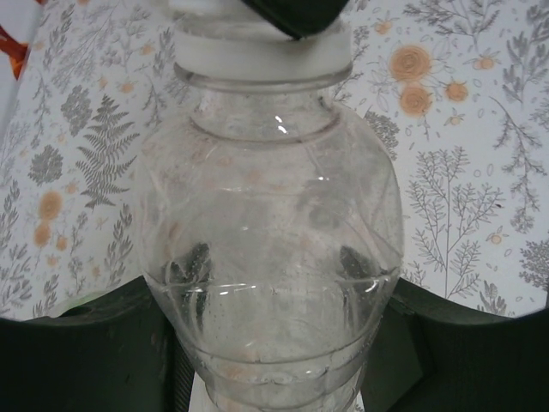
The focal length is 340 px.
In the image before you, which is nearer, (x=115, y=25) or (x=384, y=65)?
(x=384, y=65)

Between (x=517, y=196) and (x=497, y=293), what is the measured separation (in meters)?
0.089

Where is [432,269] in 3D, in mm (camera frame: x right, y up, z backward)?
(151, -59, -313)

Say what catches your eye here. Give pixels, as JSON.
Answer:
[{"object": "clear bottle", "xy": [270, 249]}]

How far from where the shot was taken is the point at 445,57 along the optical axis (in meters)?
0.337

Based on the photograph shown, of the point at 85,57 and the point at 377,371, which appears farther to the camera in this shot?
the point at 85,57

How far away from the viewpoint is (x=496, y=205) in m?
0.305

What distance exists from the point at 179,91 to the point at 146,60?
76 millimetres

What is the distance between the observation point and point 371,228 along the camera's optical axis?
328mm

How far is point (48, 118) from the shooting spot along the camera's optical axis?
1.592 feet

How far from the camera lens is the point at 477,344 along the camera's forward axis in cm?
4.6

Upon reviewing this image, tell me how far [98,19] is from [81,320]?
55.7cm

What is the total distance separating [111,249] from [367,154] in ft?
1.072

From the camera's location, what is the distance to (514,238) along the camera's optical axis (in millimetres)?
297

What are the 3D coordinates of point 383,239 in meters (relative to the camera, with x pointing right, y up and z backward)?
(0.110, -0.031, -0.326)

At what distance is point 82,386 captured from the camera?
61mm

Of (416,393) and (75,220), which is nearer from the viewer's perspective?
(416,393)

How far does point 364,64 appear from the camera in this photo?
36.0 centimetres
